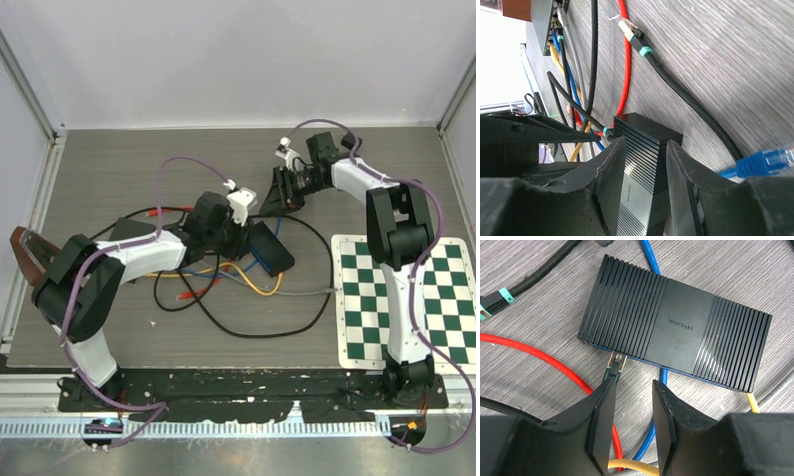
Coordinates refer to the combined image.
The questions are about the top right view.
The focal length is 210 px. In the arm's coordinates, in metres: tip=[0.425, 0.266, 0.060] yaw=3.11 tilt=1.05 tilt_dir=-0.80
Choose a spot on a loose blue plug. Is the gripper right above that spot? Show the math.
Loose blue plug: pixel (783, 156)
Where the gripper would land: (687, 131)
Gap right in the picture ≈ 0.075 m
Gap up in the picture ≈ 0.004 m
Picture right, in the arm's axes = (cos(yaw), sin(yaw)) = (cos(3.11), sin(3.11)) = (-1.000, 0.032)
Picture up, in the arm's axes = (-sin(yaw), cos(yaw)) = (-0.032, -1.000)
Move = gap right · picture right + gap up · picture up = 0.075 · (-1.000, 0.032) + 0.004 · (-0.032, -1.000) = (-0.075, -0.002) m
New position = tip + move = (0.425, 0.266) + (-0.075, -0.002) = (0.350, 0.264) m
Length of the move = √((-0.075)² + (-0.002)²) = 0.075 m
Lined up (within 0.02 m)? 0.075 ≥ 0.02, so no
